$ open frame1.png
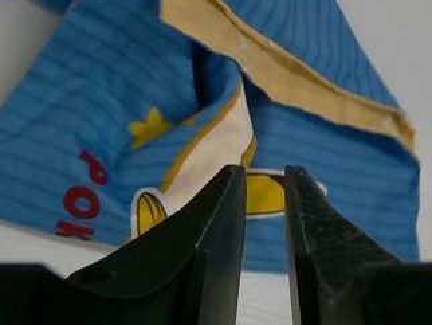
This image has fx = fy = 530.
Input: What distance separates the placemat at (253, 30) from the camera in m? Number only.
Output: 0.318
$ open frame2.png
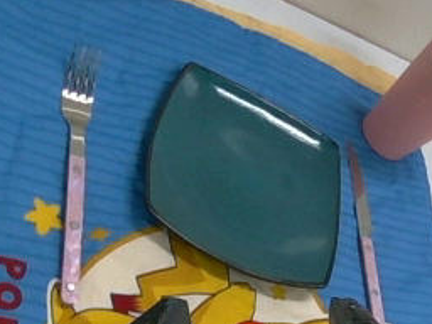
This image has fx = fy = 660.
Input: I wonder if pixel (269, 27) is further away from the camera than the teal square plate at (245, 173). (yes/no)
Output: Yes.
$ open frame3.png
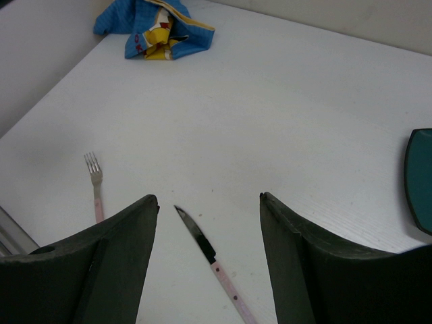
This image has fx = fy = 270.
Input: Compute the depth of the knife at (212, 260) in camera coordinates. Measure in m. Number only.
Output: 0.411
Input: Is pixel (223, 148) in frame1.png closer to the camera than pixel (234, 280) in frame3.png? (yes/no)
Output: Yes.
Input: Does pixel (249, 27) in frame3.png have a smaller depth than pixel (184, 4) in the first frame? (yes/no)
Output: No.
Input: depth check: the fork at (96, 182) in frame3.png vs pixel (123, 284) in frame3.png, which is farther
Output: fork at (96, 182) in frame3.png
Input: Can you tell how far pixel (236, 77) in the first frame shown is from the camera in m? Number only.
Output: 0.295
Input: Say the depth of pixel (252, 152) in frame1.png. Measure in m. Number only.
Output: 0.313
